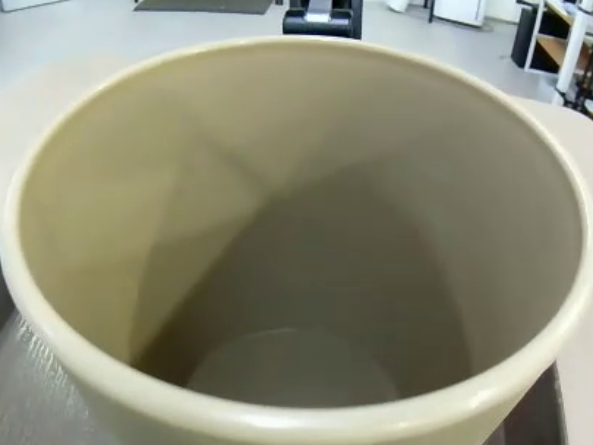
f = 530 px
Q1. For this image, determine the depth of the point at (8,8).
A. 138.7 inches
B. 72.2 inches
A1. A. 138.7 inches

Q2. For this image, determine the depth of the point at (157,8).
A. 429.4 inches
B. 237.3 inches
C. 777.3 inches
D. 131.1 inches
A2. D. 131.1 inches

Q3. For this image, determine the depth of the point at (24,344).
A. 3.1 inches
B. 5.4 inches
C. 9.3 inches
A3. C. 9.3 inches

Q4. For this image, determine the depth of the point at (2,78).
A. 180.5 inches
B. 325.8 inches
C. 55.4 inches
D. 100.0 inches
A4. D. 100.0 inches

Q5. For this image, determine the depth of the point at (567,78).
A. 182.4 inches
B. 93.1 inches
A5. B. 93.1 inches

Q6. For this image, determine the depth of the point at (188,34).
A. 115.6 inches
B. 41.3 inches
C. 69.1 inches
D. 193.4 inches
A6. A. 115.6 inches

